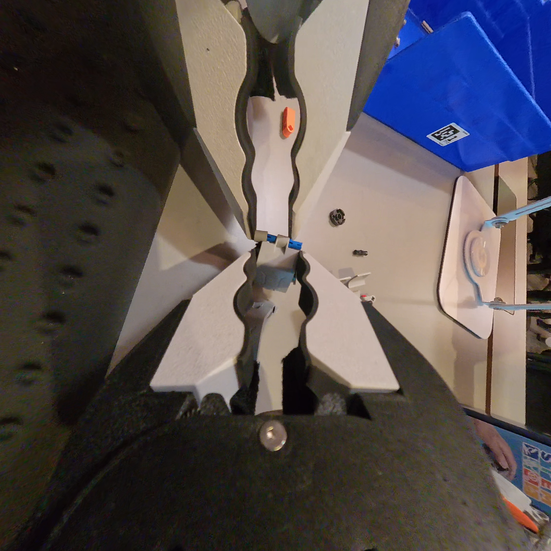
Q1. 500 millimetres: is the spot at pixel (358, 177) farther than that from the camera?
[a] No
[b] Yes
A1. a

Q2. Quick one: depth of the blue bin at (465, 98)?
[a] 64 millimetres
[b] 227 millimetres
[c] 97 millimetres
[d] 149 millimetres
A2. b

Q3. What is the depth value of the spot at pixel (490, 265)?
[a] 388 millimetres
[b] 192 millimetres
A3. a

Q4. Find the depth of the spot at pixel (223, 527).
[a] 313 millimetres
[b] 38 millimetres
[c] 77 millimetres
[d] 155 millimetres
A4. b

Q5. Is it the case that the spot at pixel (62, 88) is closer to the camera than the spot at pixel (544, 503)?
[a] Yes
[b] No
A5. a

